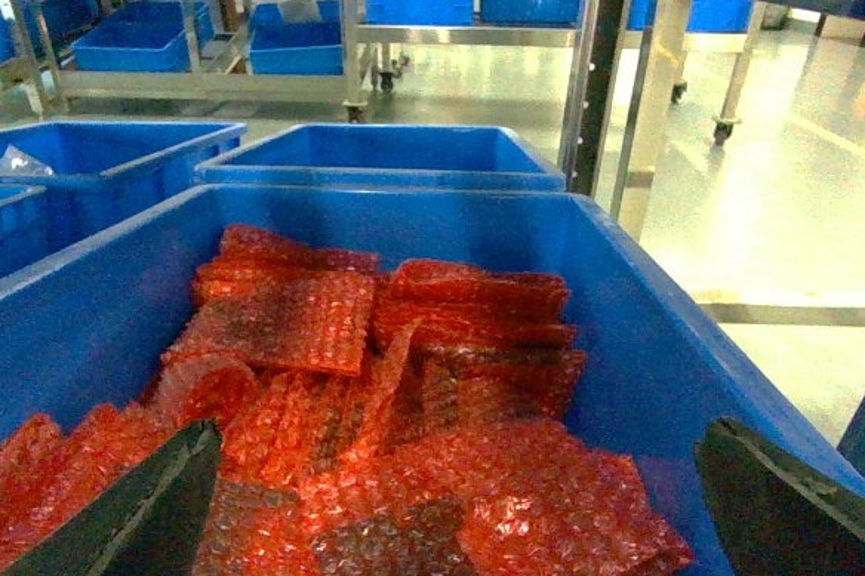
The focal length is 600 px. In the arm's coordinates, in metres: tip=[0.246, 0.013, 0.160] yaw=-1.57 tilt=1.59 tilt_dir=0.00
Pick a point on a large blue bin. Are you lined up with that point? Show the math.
Large blue bin: pixel (67, 336)
Spot straight below the gripper: below the picture
Error right in the picture ≈ -0.200 m
Error up in the picture ≈ 0.202 m
Picture right, in the arm's axes = (cos(yaw), sin(yaw)) = (cos(-1.57), sin(-1.57)) = (0.001, -1.000)
Picture up, in the arm's axes = (-sin(yaw), cos(yaw)) = (1.000, 0.001)
Move = error right · picture right + error up · picture up = -0.200 · (0.001, -1.000) + 0.202 · (1.000, 0.001) = (0.202, 0.200) m
New position = tip + move = (0.246, 0.013) + (0.202, 0.200) = (0.448, 0.213) m
Length of the move = √(0.202² + 0.200²) = 0.284 m
Lined up (within 0.02 m)? 0.284 ≥ 0.02, so no
